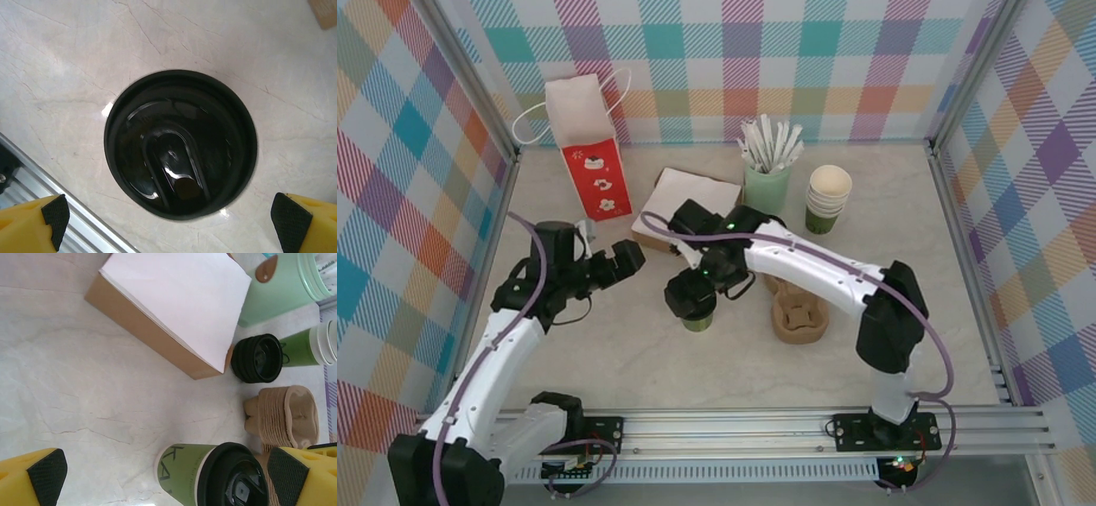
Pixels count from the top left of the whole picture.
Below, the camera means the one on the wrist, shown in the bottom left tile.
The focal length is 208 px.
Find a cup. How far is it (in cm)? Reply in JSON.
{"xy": [192, 474], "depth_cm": 20.5}
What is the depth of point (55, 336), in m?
0.230
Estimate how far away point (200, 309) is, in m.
0.284
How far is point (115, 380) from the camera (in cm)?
26.5
